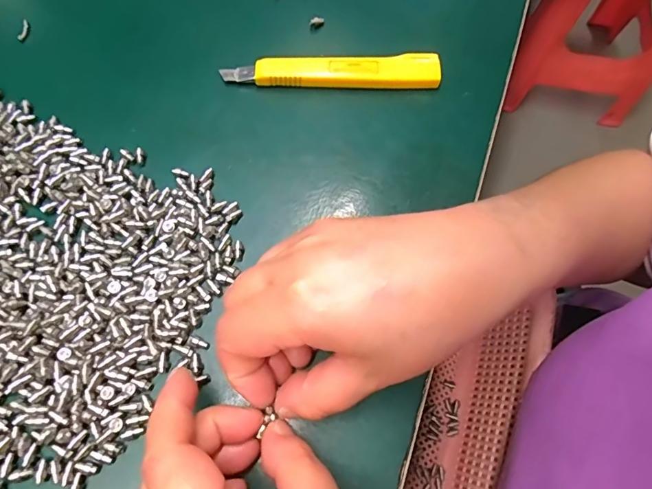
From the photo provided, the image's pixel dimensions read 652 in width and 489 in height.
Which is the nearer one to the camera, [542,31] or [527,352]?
[527,352]

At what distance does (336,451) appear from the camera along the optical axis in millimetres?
209

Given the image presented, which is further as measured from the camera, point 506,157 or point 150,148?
point 506,157

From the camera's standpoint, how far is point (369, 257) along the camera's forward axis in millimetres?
171

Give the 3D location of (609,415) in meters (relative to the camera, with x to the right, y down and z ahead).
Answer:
(0.126, 0.076, 0.200)

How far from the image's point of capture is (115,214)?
9.58 inches

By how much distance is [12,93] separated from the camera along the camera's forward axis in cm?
27.7

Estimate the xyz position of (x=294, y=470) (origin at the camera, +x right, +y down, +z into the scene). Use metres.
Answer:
(-0.013, 0.090, 0.178)

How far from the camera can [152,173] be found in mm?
260

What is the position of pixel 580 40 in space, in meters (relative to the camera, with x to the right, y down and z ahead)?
(0.790, -0.633, 1.397)

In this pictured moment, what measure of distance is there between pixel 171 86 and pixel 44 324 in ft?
0.53

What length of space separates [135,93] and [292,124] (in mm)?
105

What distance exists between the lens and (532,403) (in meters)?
0.25

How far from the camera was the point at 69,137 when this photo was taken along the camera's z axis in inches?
10.45

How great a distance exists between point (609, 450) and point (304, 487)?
0.13 metres

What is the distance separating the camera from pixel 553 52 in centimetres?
102.2

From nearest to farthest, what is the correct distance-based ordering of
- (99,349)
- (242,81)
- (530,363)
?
1. (99,349)
2. (242,81)
3. (530,363)

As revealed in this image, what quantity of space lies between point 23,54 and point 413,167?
26.1 cm

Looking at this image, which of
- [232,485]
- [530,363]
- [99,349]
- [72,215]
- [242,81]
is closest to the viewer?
[232,485]

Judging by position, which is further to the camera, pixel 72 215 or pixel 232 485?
pixel 72 215

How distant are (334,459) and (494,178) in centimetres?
136.2

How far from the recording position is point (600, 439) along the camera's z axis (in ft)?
0.65

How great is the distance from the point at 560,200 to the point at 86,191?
250mm
